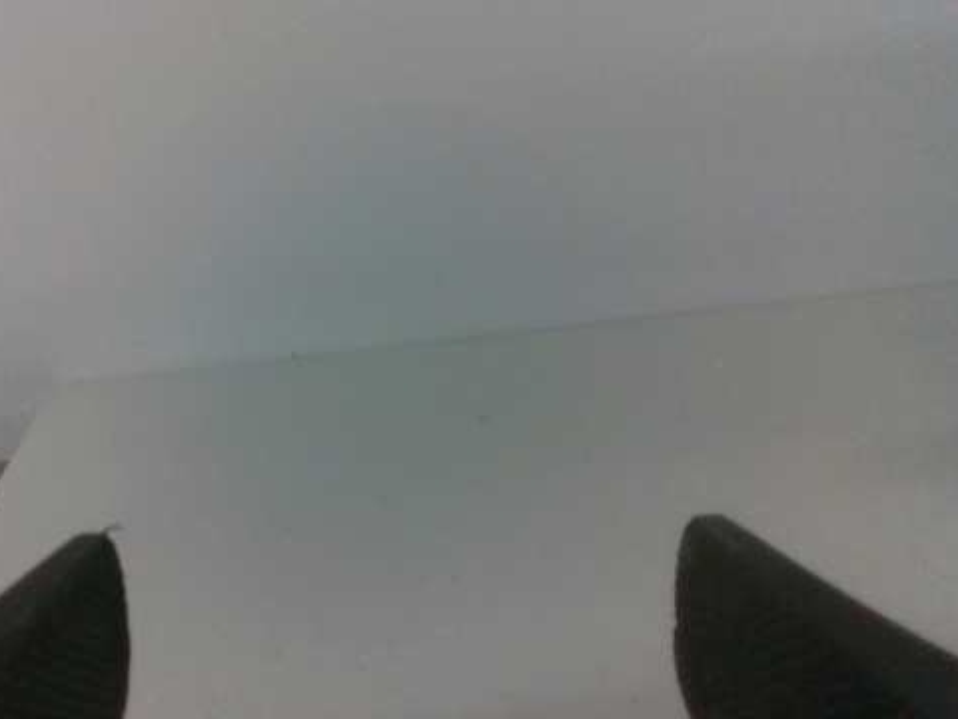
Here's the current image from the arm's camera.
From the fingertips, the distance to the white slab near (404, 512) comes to 34.1cm.
